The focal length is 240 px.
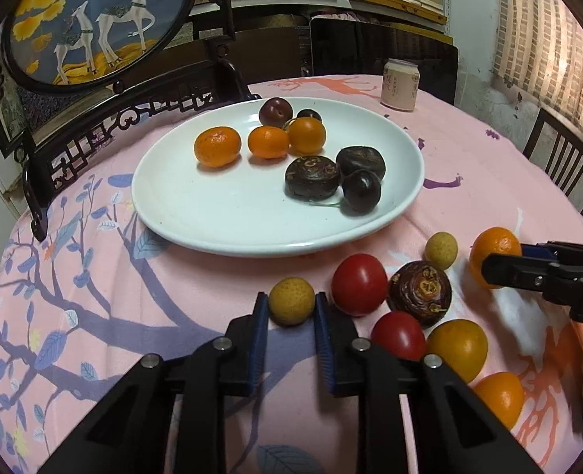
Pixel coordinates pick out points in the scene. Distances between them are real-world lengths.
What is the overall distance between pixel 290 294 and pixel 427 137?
299mm

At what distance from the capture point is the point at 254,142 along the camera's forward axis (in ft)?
0.654

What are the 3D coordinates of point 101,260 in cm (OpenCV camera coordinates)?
(-15.6, 1.9, 15.1)

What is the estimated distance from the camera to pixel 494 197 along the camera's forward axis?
0.633 ft

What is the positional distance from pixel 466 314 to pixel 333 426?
10.5cm

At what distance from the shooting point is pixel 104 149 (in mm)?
289

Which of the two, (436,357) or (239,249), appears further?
(239,249)

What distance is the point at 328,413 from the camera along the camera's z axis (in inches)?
3.61

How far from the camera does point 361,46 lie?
5.524 ft

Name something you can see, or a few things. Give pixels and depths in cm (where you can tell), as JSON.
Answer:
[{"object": "small yellow longan", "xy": [291, 306], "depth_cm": 11.2}, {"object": "water chestnut", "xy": [420, 293]}, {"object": "drink can", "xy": [400, 85], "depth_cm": 31.2}, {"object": "white plate", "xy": [220, 219], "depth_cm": 17.1}]

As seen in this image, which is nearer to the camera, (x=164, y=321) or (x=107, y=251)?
(x=164, y=321)

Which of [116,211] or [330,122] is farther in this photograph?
[330,122]

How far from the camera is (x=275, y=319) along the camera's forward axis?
0.413ft

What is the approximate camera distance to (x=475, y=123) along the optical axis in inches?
12.87

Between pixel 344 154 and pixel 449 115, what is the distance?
35.3 centimetres

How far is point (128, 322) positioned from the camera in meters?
0.117

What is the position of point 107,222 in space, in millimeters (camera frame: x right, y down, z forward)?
(-177, -14, 181)

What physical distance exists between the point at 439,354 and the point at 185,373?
0.354ft
